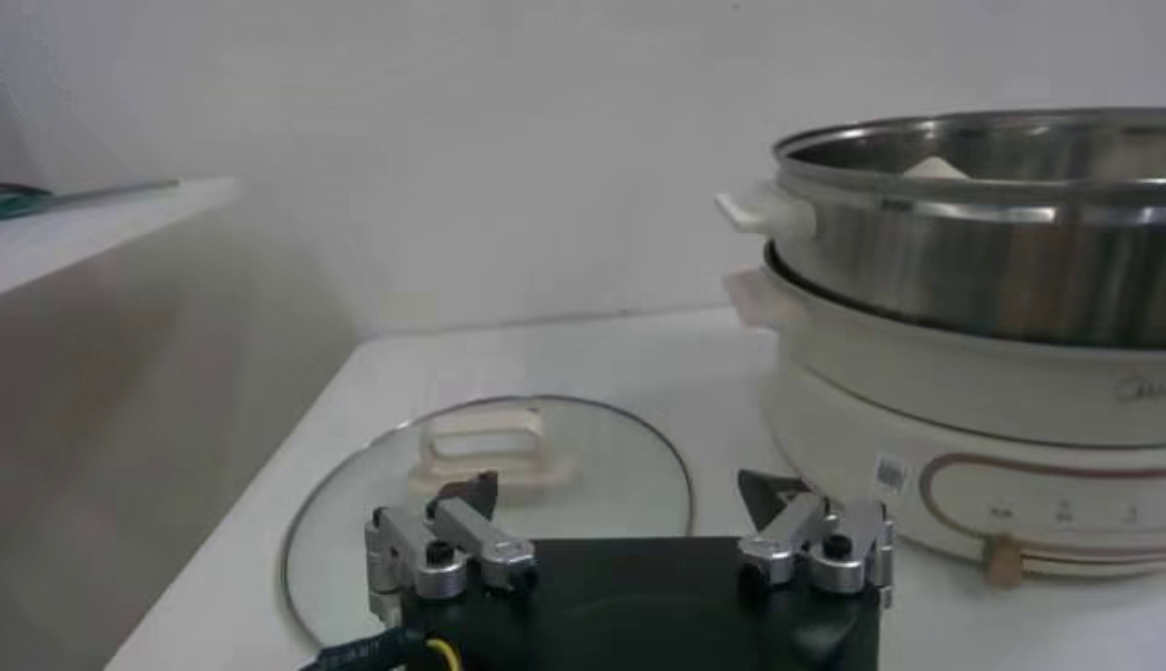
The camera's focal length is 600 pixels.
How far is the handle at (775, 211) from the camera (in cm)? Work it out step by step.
Real size ≈ 5.5 cm
Opposite edges: (722, 211), (813, 211)
Apparent size = 813 - 722 = 91 px
Depth = focal length · real size / apparent size = 600 · 5.5 / 91 = 36.3 cm
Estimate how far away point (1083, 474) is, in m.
0.295
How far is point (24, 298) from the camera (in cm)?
70.5
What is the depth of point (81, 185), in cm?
65.8
